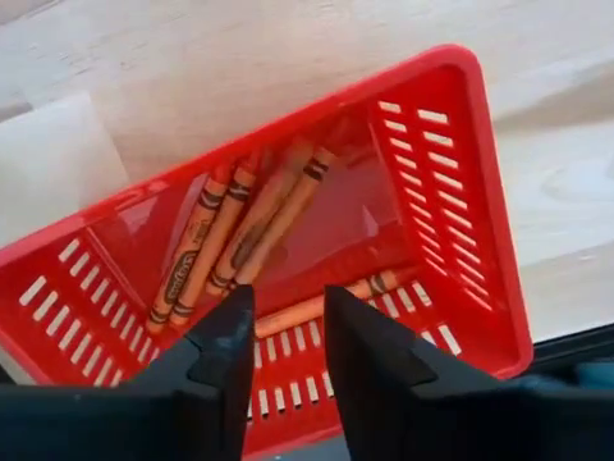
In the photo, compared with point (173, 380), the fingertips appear higher.
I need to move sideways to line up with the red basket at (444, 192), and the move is 0.051 meters right.
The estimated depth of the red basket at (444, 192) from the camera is 0.134 meters.
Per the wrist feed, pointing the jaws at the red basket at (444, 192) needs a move up.
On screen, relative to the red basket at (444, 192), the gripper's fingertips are lower.
